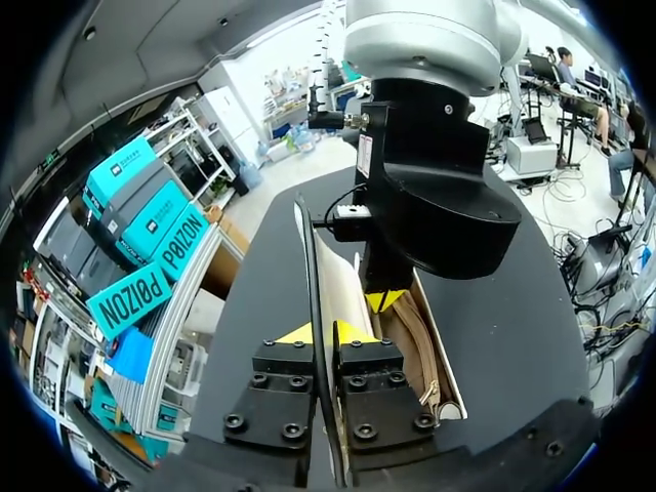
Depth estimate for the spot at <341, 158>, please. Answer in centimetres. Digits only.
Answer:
289.5
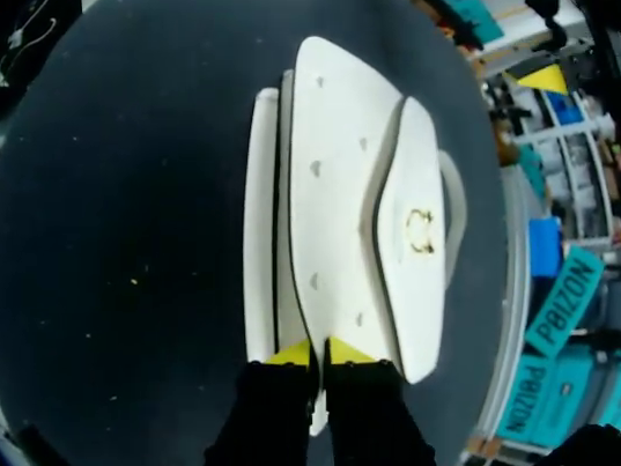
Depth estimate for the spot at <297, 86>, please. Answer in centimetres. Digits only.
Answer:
10.2
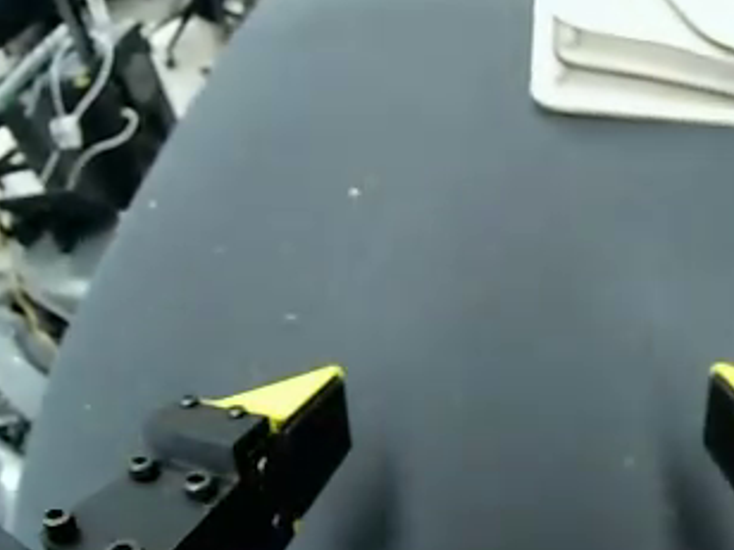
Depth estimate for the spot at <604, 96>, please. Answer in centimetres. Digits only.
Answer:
23.8
